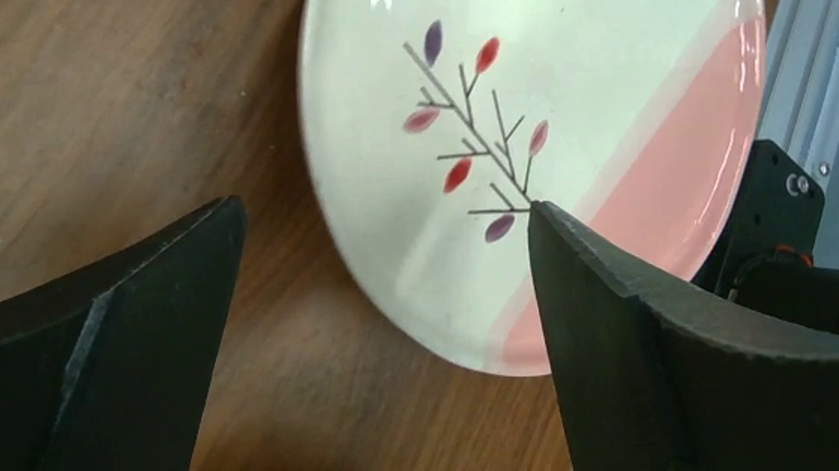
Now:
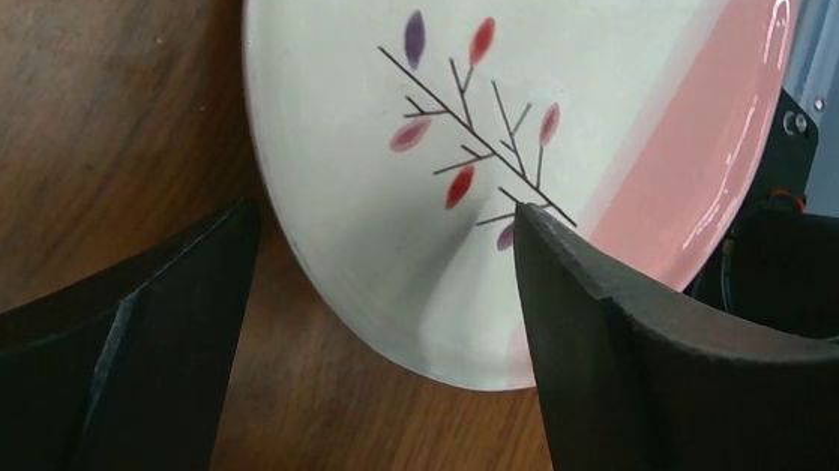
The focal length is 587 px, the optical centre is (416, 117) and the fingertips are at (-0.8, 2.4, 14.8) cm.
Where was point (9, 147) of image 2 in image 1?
[132, 169]
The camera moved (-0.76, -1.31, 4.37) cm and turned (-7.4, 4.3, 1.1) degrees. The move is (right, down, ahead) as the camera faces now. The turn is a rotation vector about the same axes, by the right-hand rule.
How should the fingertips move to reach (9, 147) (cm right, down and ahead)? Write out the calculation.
Match in image 1: (132, 169)
Lens distortion: small
With the camera's turn undone = (132, 169) rotated by (7.4, -4.3, -1.1) degrees = (77, 100)
Disparity in x = 77 - 9 = 68 px
Pixels from centre = 77 - 416 = -339 px
Depth = (focal length * move right - pixels from centre * move ahead) / disparity = (587 * (-0.76) - (-339) * 4.37) / 68 = (-446.12 - (-1481.43)) / 68 = 1035.31 / 68 = 15.2 cm
Right of the camera = (x - centre x) * depth / focal length = (9 - 416) * 15.2 / 587 = -10.5 cm
Down from the camera = (y - centre y) * depth / focal length = (147 - 117) * 15.2 / 587 = 0.8 cm
From the fingertips = (right, down, depth) - fingertips = (-10.5, 0.8, 15.2) - (-0.8, 2.4, 14.8) = (-9.7, -1.6, 0.4) cm
Between the fingers? no
